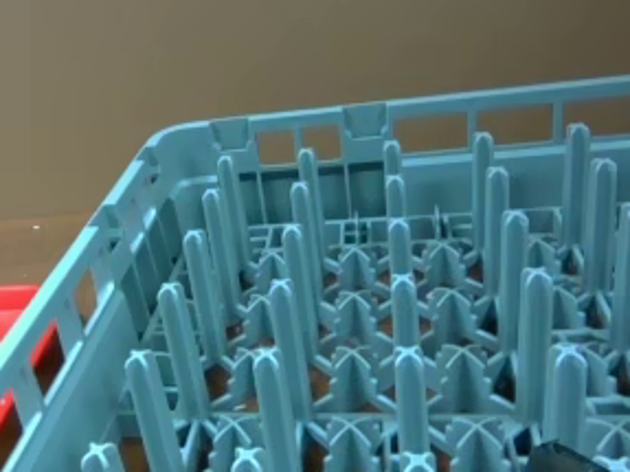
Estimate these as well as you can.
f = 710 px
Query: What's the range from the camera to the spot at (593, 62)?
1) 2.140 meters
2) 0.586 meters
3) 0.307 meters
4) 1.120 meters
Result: 2
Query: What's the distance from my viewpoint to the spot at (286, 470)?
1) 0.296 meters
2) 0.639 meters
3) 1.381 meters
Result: 1
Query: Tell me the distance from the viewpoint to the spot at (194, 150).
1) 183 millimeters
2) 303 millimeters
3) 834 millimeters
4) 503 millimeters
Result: 4
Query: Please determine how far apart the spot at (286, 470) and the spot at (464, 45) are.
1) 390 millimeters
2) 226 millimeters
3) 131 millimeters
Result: 1
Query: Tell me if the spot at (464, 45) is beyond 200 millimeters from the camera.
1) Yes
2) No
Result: 1
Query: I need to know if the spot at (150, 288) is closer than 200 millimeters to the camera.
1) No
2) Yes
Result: 1
